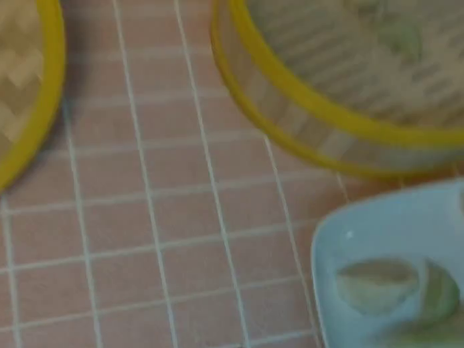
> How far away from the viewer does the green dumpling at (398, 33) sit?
0.470 m
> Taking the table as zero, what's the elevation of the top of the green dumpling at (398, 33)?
0.027 m
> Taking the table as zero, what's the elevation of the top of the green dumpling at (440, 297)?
0.016 m
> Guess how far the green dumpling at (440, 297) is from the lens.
0.419 m
